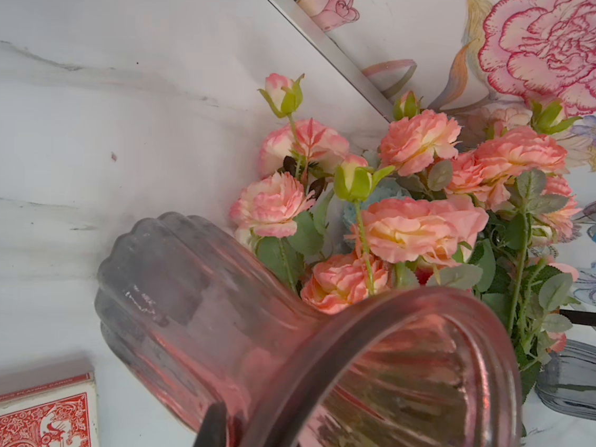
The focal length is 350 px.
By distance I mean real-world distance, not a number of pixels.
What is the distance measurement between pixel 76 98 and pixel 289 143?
0.162m

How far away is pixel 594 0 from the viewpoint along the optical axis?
312mm

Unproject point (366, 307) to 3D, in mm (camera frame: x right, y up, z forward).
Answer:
(15, -18, 83)

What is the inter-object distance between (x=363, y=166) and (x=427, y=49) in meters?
0.211

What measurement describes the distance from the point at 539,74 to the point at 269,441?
427 mm

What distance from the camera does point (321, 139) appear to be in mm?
281

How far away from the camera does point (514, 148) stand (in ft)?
1.127

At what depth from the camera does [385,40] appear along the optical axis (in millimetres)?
396

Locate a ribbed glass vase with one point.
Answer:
[185, 311]

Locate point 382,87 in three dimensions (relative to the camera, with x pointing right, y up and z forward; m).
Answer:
(0.098, 0.156, 0.454)

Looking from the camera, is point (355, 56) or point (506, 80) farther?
point (355, 56)

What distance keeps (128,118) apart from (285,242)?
0.489ft

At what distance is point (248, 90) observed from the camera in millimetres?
322

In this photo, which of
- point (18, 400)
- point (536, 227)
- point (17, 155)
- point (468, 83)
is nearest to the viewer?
point (18, 400)

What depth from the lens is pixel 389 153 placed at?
0.333 metres

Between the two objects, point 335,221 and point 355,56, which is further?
point 355,56

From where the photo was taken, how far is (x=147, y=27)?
0.267 metres

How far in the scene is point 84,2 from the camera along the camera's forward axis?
24.0cm
